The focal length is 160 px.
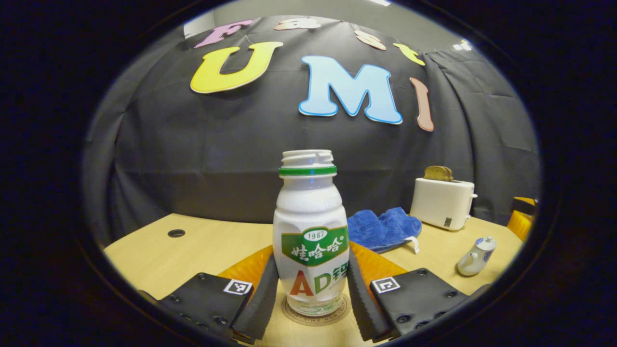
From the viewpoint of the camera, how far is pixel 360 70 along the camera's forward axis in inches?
16.93

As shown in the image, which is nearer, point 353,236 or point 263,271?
point 263,271

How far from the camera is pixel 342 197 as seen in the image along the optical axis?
0.474 metres

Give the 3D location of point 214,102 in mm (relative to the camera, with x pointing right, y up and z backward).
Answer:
(-319, 281, -391)

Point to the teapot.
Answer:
(475, 255)

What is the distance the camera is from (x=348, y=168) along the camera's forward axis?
46.3 cm

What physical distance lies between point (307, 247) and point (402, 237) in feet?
1.050

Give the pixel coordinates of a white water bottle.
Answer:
(311, 231)

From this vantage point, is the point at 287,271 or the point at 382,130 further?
the point at 382,130

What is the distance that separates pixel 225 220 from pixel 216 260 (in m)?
0.233

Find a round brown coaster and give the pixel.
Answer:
[316, 320]

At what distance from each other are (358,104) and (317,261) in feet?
1.684

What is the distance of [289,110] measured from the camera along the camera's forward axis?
1.389 ft

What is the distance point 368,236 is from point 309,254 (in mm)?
266

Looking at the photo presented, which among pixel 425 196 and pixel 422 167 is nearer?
pixel 425 196

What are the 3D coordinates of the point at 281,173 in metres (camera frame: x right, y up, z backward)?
(-0.018, 0.002, -0.099)

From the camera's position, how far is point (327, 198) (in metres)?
0.096

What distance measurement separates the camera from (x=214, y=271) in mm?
193

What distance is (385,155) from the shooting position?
0.474 metres

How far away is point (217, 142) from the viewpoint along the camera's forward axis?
1.342 feet
